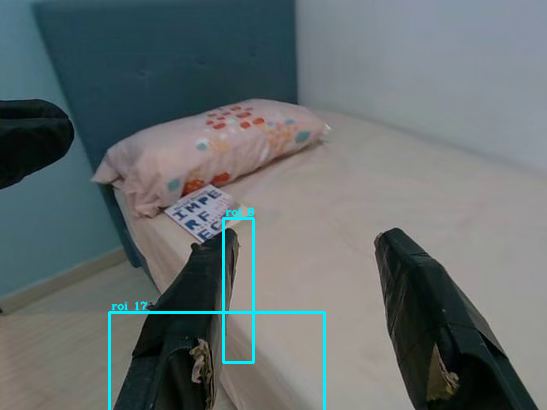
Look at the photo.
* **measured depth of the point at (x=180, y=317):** 6.7 centimetres
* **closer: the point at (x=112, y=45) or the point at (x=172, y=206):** the point at (x=172, y=206)
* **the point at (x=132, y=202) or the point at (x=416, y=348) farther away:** the point at (x=132, y=202)
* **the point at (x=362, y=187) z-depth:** 87.9 centimetres
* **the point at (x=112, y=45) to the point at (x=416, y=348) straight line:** 116.7 centimetres
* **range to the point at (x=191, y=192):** 89.8 centimetres
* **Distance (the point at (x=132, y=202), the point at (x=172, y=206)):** 10.6 centimetres
